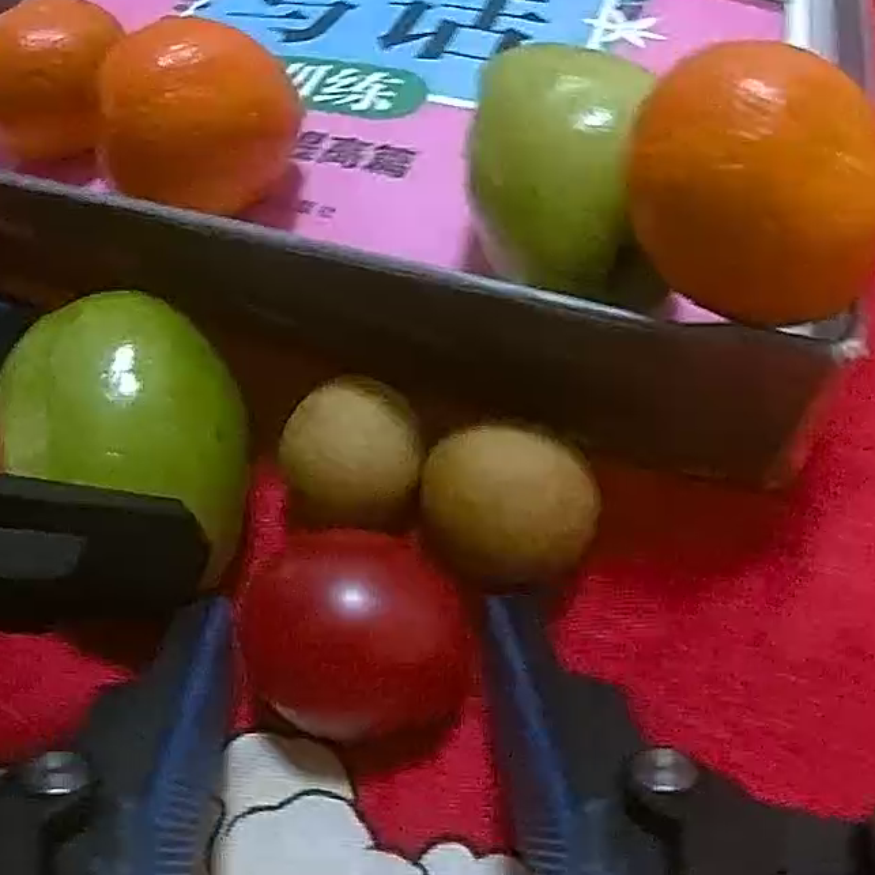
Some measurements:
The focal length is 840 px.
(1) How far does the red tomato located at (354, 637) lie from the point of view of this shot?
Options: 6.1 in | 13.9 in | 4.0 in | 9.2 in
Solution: 4.0 in
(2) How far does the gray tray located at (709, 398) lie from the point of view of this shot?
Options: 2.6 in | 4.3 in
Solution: 4.3 in
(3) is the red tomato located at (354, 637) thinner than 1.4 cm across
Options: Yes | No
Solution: No
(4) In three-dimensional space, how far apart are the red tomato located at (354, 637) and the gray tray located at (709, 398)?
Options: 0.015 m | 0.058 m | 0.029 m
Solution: 0.058 m
